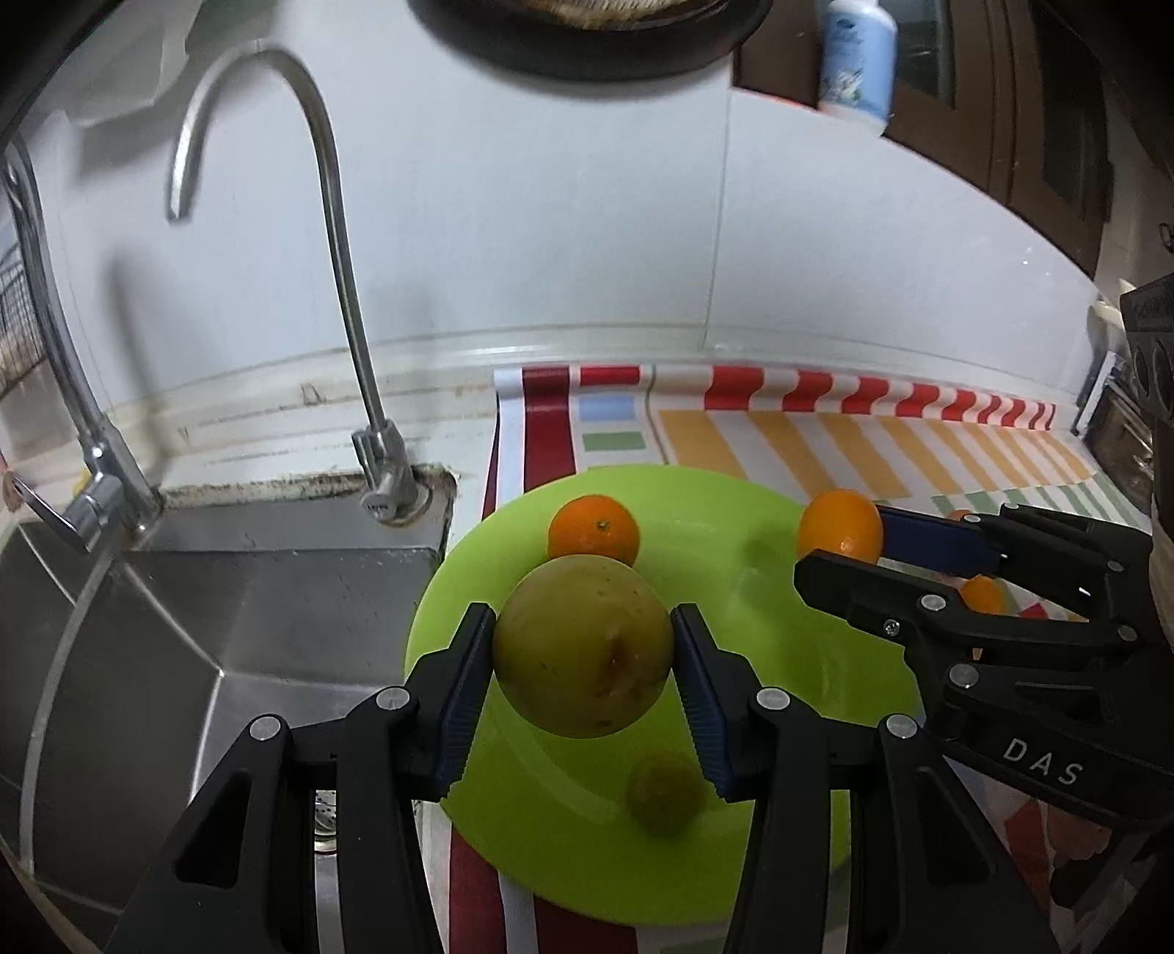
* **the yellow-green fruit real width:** 44 mm
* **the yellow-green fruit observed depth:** 95 mm
